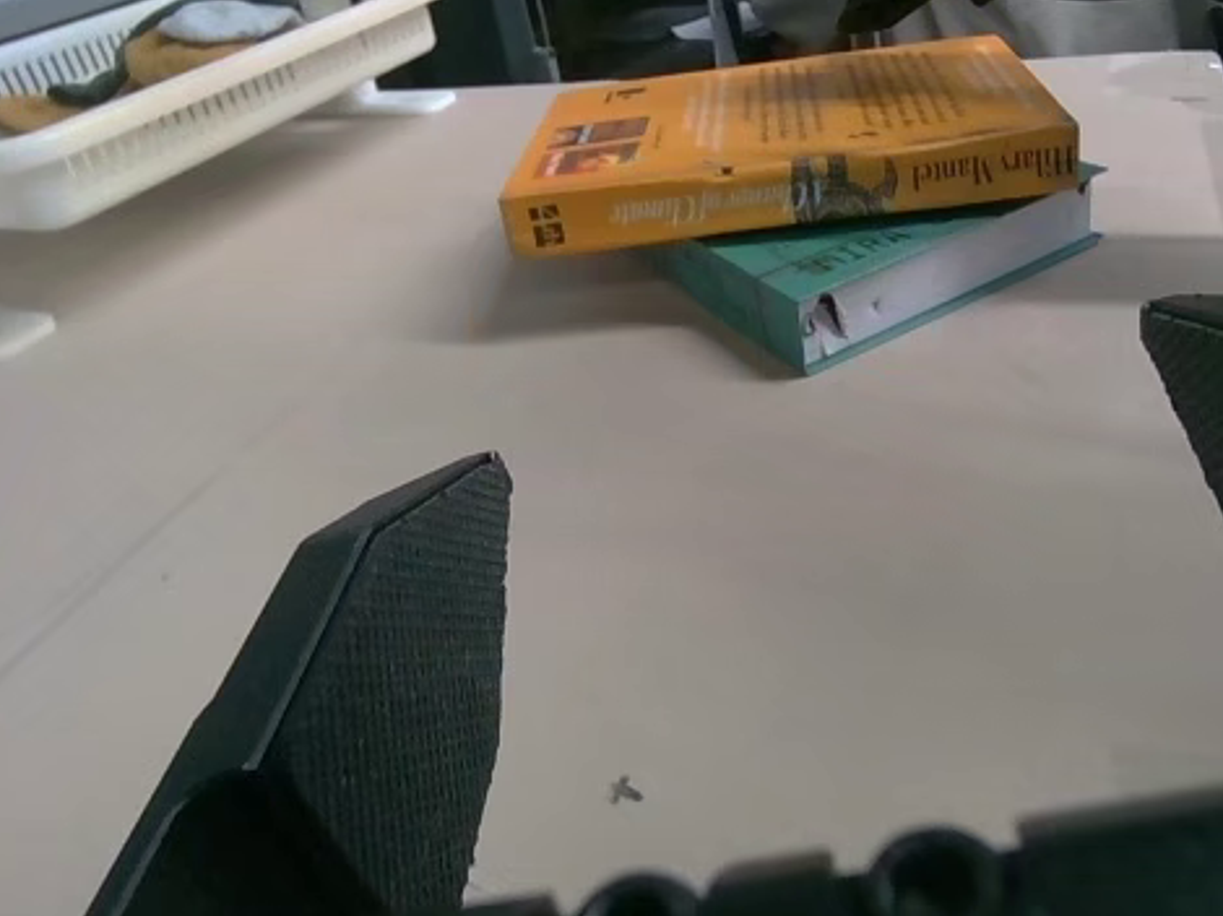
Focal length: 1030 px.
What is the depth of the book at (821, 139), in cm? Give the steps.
Physical size: about 22.5 cm
Edges: (510, 177), (1063, 110)
Apparent size = sqrt((1063 - 510)^2 + (177 - 110)^2) = 557 px
Distance = focal length * physical size / apparent size = 1030 * 22.5 / 557 = 41.6 cm
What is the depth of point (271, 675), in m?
0.068
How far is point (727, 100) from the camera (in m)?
0.487
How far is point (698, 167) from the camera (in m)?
0.408
